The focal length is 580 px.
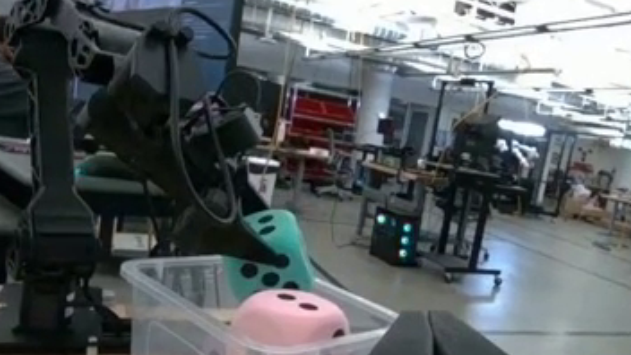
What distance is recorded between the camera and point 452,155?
5.041m

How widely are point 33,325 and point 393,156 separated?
218.80 inches

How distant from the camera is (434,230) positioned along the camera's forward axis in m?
5.593

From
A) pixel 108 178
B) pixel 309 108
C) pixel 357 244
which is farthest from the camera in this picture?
pixel 309 108

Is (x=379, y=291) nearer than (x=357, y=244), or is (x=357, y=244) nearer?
(x=379, y=291)

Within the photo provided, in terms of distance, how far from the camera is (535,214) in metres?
6.519

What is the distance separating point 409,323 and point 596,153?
23.206 feet

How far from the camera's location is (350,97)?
20.391ft

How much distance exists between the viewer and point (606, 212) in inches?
247.65

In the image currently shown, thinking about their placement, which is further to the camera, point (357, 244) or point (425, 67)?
point (425, 67)

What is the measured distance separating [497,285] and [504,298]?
0.358 meters

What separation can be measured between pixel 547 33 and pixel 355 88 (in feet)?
6.917

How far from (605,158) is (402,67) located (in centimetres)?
254.8

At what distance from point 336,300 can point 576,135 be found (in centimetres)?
634.5

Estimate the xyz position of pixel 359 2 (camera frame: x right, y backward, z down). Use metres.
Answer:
(0.463, -6.051, -1.756)

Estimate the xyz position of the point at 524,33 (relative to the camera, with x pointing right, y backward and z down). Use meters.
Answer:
(2.186, -6.031, -1.501)

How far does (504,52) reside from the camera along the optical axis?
20.385 feet

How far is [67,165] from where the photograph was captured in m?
0.707

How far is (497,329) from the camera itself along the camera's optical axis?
365.3 centimetres

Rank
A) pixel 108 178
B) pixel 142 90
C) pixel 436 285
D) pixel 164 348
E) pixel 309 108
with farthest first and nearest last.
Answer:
1. pixel 309 108
2. pixel 436 285
3. pixel 108 178
4. pixel 164 348
5. pixel 142 90

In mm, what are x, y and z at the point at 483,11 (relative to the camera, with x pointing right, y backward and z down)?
(1749, -6059, -1712)

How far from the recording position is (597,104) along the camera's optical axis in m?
6.262

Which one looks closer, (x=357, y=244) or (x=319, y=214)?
(x=357, y=244)
